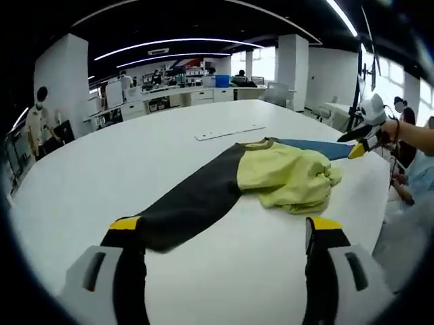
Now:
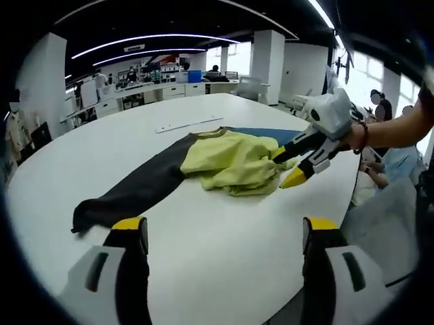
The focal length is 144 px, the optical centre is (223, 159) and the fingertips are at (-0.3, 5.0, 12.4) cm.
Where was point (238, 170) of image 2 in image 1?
[301, 189]
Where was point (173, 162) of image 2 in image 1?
[224, 175]
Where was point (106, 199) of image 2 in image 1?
[154, 216]
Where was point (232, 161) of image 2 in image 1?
[290, 177]
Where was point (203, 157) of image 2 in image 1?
[261, 173]
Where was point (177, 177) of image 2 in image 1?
[233, 193]
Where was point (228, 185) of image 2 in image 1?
[291, 203]
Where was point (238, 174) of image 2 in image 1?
[302, 193]
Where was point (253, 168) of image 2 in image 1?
[314, 186]
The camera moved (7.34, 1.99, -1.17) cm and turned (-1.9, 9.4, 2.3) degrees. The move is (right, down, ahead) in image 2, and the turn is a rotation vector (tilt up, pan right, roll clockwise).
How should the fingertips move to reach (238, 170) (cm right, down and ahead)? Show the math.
Match in image 1: (301, 189)
Lens distortion: too large to triangulate
Depth ≈ 25.9 cm
Right of the camera ≈ 2.6 cm
Down from the camera ≈ 2.1 cm
Offset = (right, down, depth) - fingertips = (2.6, 2.1, 25.9) - (-0.3, 5.0, 12.4) = (2.9, -2.9, 13.5) cm
If I closed now, would that point be between the fingertips? no
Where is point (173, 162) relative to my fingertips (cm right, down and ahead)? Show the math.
Match in image 1: (224, 175)
Lens distortion: too large to triangulate
Depth ≈ 33.0 cm
Right of the camera ≈ -12.1 cm
Down from the camera ≈ 0.7 cm
Offset = (right, down, depth) - fingertips = (-12.1, 0.7, 33.0) - (-0.3, 5.0, 12.4) = (-11.8, -4.3, 20.6) cm
If I closed now, would that point be between the fingertips? no
